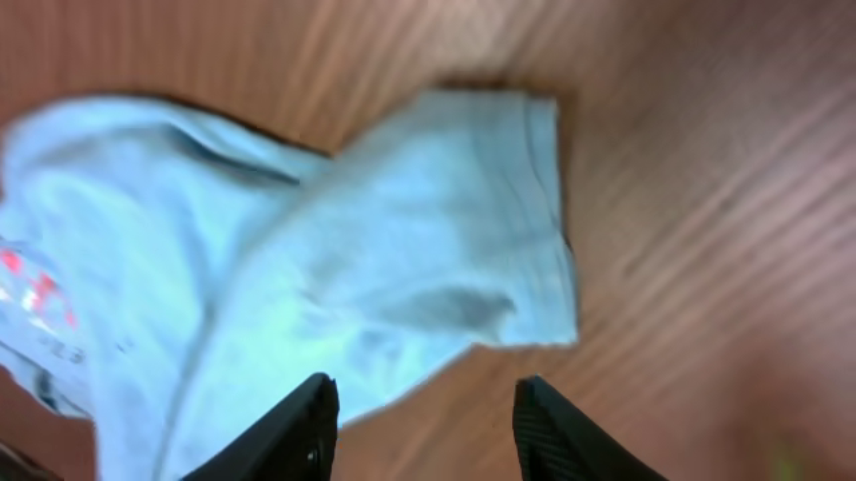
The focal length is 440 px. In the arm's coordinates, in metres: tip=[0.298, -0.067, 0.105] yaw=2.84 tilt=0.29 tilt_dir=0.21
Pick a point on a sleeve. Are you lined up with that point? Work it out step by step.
Sleeve: at (442, 241)
Going straight down, the gripper lands at: (492, 184)
Error right in the picture ≈ -0.020 m
Error up in the picture ≈ -0.030 m
Picture right, in the arm's axes = (cos(yaw), sin(yaw)) = (cos(2.84), sin(2.84)) = (-0.955, 0.297)
Picture up, in the arm's axes = (-sin(yaw), cos(yaw)) = (-0.297, -0.955)
Move = error right × picture right + error up × picture up = -0.020 × (-0.955, 0.297) + (-0.030) × (-0.297, -0.955) = (0.028, 0.023) m
New position = tip + move = (0.298, -0.067) + (0.028, 0.023) = (0.326, -0.044) m
Length of the move = √(0.028² + 0.023²) = 0.036 m
Lined up (within 0.02 m)? 0.036 ≥ 0.02, so no
